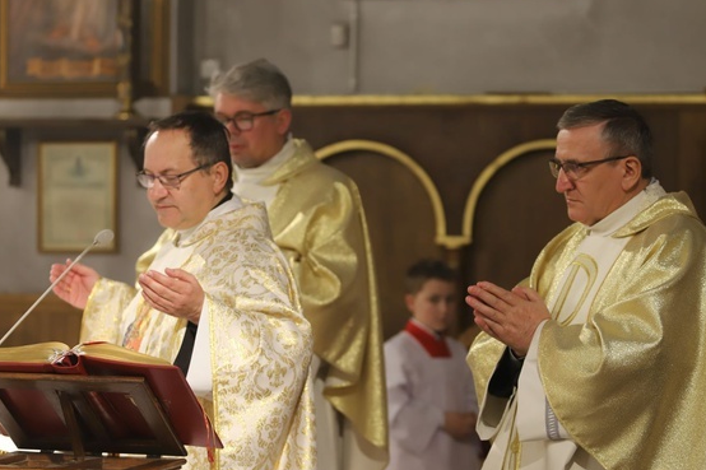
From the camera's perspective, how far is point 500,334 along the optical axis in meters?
3.71

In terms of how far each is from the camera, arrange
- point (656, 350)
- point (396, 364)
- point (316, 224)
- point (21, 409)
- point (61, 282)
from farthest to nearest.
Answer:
1. point (396, 364)
2. point (316, 224)
3. point (61, 282)
4. point (656, 350)
5. point (21, 409)

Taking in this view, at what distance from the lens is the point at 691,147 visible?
9.01 metres

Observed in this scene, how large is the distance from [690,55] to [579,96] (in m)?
0.87

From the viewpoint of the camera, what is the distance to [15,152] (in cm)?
960

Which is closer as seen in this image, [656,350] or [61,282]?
[656,350]

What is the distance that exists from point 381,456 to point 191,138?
1.74 m

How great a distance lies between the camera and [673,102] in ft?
29.6

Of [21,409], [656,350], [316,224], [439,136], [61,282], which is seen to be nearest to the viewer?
[21,409]

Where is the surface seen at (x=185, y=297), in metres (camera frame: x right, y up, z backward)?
(-0.40, -0.15, -3.43)

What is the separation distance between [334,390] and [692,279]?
5.54 ft

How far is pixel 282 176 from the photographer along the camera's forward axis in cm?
509

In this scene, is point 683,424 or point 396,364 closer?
point 683,424

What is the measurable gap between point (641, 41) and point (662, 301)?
6.10 m

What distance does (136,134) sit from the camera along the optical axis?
9.22 metres

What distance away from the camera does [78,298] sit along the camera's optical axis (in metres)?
4.19

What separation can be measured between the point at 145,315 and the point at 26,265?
5988 millimetres

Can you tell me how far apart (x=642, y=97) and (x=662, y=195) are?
5303 mm

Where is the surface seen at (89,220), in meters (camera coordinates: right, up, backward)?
(-1.75, 0.09, -9.52)

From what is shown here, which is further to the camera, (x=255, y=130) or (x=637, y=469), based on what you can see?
(x=255, y=130)

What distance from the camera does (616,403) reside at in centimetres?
357

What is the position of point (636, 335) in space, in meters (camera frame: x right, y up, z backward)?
(0.70, -0.25, -3.56)

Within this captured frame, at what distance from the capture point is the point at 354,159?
9.27m
